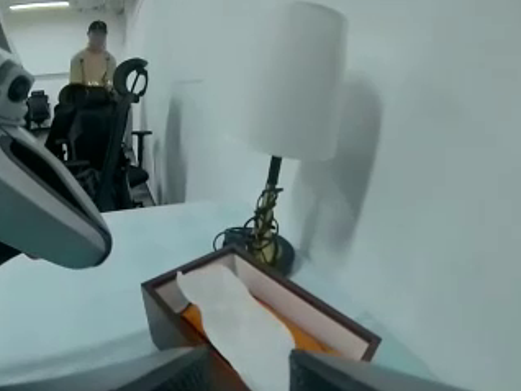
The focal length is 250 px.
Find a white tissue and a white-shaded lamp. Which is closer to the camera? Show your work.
White tissue: at (261, 367), depth ≈ 16.4 cm
White-shaded lamp: at (294, 98), depth ≈ 25.2 cm
Compare the depths: 16.4 < 25.2
Answer: white tissue
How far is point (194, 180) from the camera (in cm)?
101.9
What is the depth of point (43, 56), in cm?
337.3
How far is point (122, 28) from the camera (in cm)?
379.7
